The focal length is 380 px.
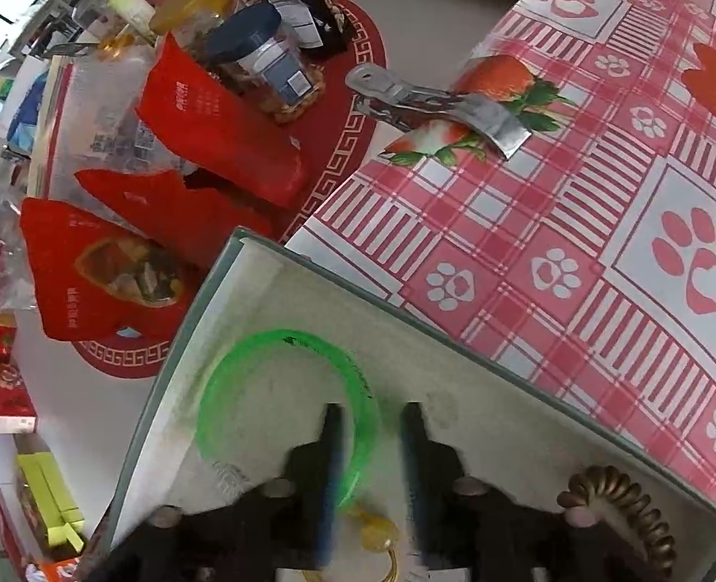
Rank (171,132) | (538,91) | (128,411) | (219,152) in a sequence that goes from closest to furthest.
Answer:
(538,91)
(171,132)
(219,152)
(128,411)

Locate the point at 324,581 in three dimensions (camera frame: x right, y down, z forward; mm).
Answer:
(-14, 115, 118)

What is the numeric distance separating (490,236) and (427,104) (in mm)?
76

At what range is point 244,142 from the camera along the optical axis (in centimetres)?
32.9

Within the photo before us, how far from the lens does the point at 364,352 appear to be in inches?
5.35

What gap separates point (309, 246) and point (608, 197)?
128mm

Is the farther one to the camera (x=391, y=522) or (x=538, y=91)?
(x=538, y=91)

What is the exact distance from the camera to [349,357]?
13.6 centimetres

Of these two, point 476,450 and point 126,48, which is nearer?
point 476,450

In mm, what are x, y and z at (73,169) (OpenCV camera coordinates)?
(-414, -186, 411)

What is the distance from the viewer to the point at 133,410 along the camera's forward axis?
0.47m

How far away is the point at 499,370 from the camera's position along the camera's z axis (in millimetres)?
95

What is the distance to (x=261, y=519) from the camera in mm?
69

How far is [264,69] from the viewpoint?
14.36 inches

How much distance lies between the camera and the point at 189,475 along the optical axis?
0.498ft

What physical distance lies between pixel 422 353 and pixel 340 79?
0.44m

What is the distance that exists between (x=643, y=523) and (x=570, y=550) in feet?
0.19
